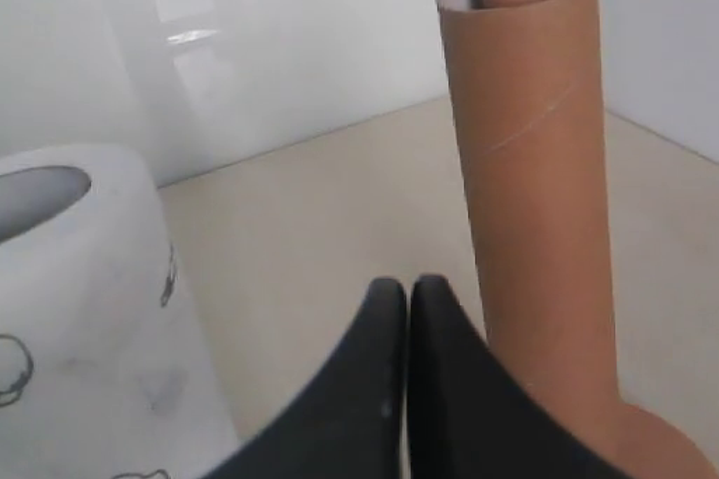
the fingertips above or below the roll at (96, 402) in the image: above
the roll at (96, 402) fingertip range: 4.5 in
